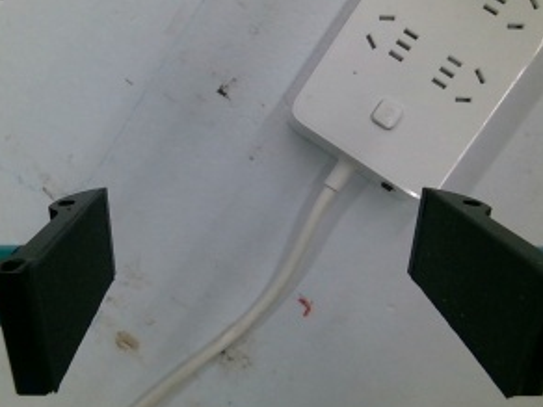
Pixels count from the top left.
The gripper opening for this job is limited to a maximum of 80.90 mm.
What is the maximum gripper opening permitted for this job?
80.90 mm

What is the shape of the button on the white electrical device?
The button is a square with rounded corners.

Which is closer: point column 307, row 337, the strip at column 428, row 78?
strip at column 428, row 78

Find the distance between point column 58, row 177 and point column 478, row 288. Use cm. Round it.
23

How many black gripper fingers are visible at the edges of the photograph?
Two gripper fingers

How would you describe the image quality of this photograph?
Slightly grainy and soft

